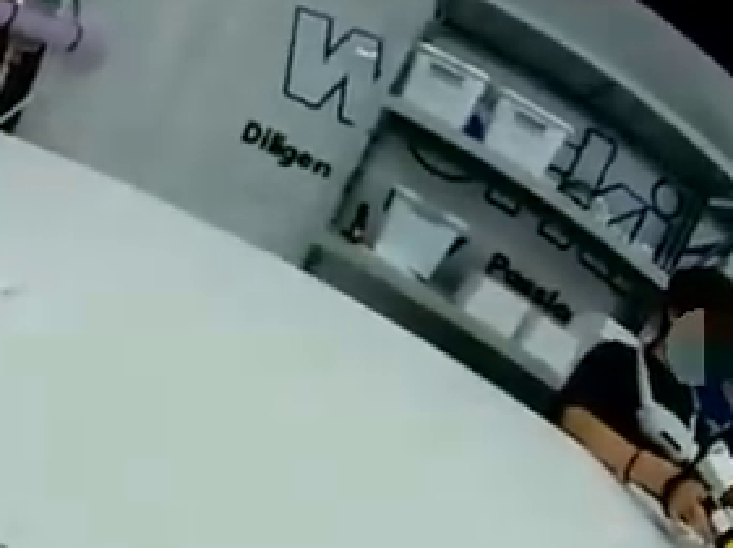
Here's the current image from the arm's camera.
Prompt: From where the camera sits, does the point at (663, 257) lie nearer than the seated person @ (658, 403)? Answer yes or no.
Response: no

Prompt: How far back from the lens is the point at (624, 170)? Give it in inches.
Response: Looks like 98.2 inches.

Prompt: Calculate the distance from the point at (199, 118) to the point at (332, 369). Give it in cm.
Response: Just about 229.1 centimetres.

